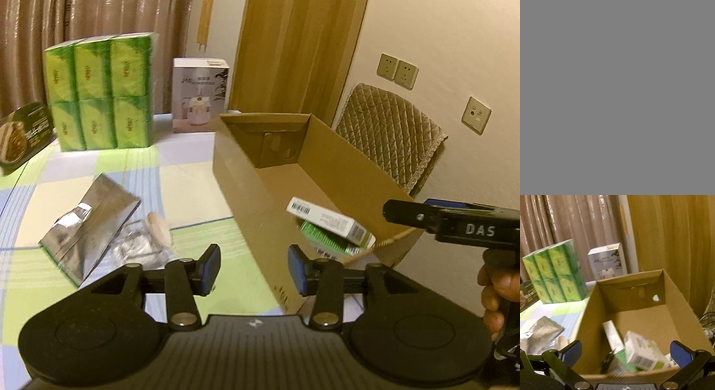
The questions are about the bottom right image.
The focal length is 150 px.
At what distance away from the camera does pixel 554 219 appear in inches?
53.59

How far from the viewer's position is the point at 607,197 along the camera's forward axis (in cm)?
127.9

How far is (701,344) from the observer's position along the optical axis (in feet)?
0.666

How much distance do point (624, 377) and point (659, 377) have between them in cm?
4.6

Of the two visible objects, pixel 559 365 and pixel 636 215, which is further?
pixel 636 215

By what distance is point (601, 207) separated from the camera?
132.6 cm

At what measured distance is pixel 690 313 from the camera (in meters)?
0.250

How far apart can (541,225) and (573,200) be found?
1.358 ft

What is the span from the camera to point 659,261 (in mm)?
771

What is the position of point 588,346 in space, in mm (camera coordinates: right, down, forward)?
(-62, 110, 293)

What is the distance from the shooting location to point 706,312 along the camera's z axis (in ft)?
2.637

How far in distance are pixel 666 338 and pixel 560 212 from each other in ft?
5.188

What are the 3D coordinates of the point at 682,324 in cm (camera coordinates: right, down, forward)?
(14.7, 7.1, 31.6)

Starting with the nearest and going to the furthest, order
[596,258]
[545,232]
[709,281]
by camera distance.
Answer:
[596,258], [709,281], [545,232]

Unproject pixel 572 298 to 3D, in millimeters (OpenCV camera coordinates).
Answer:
(-202, 25, 654)

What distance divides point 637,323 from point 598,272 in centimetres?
30.6

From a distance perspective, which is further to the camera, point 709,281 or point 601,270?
point 709,281

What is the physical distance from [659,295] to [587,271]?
1.122 metres

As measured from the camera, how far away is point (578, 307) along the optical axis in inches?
24.05

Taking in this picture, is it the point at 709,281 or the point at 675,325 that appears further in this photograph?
the point at 709,281

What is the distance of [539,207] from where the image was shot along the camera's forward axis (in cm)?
126.9

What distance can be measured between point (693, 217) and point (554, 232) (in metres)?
1.325

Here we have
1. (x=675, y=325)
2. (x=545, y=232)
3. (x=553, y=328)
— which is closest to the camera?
(x=675, y=325)
